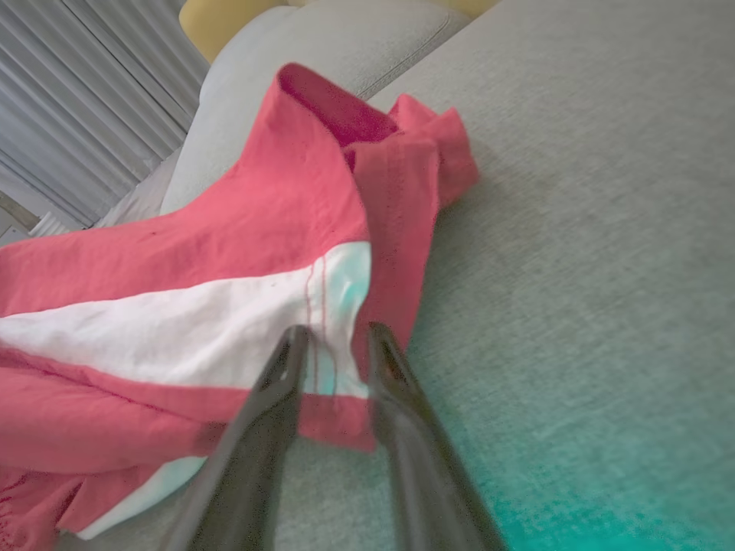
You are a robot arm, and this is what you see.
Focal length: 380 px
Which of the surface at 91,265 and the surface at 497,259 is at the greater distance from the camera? the surface at 91,265
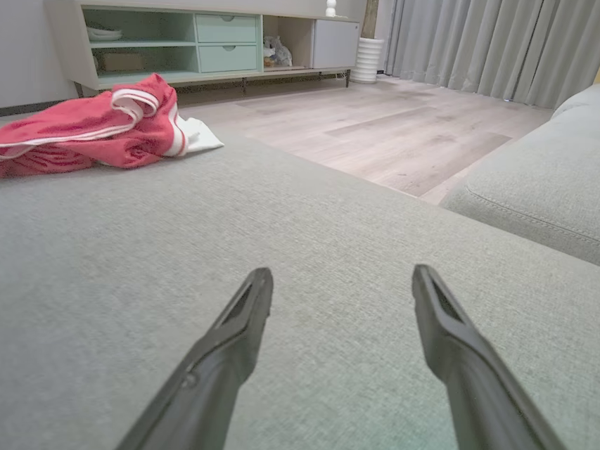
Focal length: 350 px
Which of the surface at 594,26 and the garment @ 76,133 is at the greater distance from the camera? the surface at 594,26
